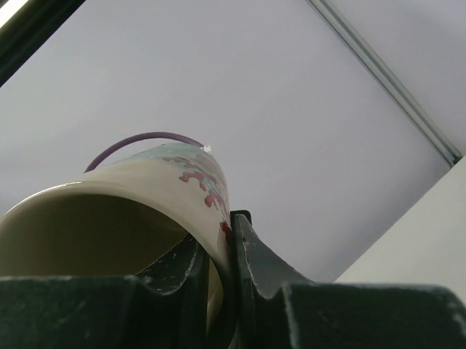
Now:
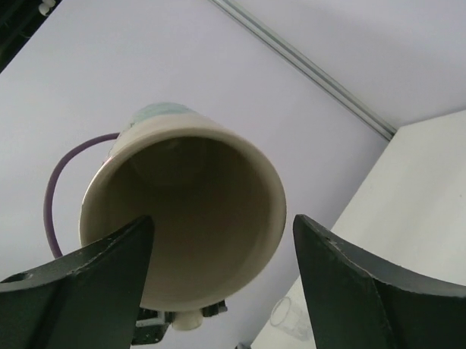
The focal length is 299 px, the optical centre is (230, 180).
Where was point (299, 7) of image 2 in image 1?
[393, 6]
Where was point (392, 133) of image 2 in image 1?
[456, 158]
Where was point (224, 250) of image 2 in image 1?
moved
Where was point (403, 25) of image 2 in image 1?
out of view
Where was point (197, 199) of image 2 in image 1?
moved
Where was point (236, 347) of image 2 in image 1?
hidden
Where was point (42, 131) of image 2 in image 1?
[92, 100]
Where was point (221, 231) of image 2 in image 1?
moved
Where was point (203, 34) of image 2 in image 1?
[274, 17]
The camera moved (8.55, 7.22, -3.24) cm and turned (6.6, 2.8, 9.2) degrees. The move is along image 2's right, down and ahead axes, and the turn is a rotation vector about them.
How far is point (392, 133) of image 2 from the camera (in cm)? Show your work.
In image 1: (456, 158)
Lens distortion: small
Without the rotation = (456, 158) rotated by (-6.6, -2.8, -9.2) degrees = (429, 159)
Shift in x = 429 - 392 = 37 px
Pixels from centre = 429 - 230 = 199 px
Depth = (focal length · move right - pixels from centre · move ahead) / shift = (299 · 8.55 - 199 · (-3.24)) / 37 = (2556.45 - (-644.76)) / 37 = 3201.21 / 37 = 86.5 cm
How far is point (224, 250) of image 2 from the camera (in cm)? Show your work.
In image 1: it moved, so can't triangulate
Estimated depth ≈ 16.5 cm
